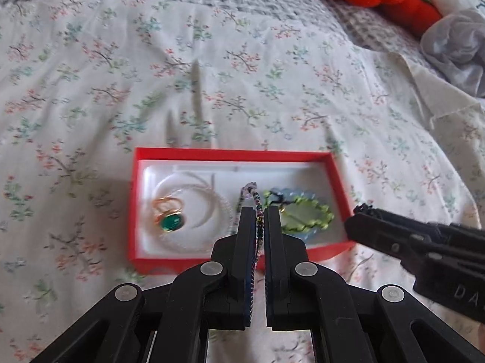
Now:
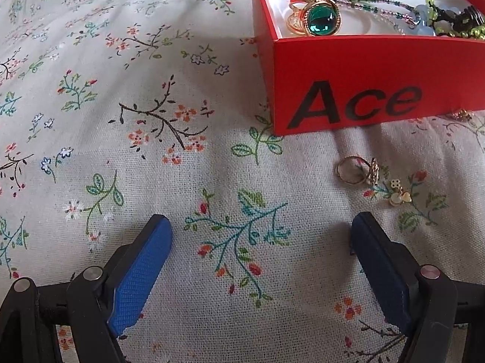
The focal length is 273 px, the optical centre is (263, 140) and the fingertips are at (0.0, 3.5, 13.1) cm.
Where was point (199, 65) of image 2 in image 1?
[100, 208]
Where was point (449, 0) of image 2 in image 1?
[307, 170]
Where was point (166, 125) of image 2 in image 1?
[78, 254]
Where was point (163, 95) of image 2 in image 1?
[76, 232]
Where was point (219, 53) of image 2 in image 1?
[114, 196]
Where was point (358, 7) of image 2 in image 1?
[211, 191]
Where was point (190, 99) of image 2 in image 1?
[93, 237]
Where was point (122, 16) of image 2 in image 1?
[50, 121]
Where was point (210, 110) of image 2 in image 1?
[105, 246]
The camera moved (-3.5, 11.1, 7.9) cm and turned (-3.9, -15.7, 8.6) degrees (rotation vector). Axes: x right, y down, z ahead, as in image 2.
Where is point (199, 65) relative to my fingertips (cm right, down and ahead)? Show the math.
Match in image 1: (100, 208)
Lens distortion: too large to triangulate
Depth by eye ≈ 16.6 cm
Right of the camera ≈ -4.1 cm
Down from the camera ≈ -4.8 cm
From the fingertips = (right, down, depth) - fingertips = (-4.1, -4.8, 16.6) - (0.0, 3.5, 13.1) = (-4.1, -8.3, 3.5) cm
Between the fingers? no
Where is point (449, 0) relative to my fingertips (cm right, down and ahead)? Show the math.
Match in image 1: (307, 170)
Lens distortion: too large to triangulate
Depth by eye ≈ 15.4 cm
Right of the camera ≈ 14.4 cm
Down from the camera ≈ -10.9 cm
From the fingertips = (right, down, depth) - fingertips = (14.4, -10.9, 15.4) - (0.0, 3.5, 13.1) = (14.4, -14.4, 2.3) cm
Between the fingers? no
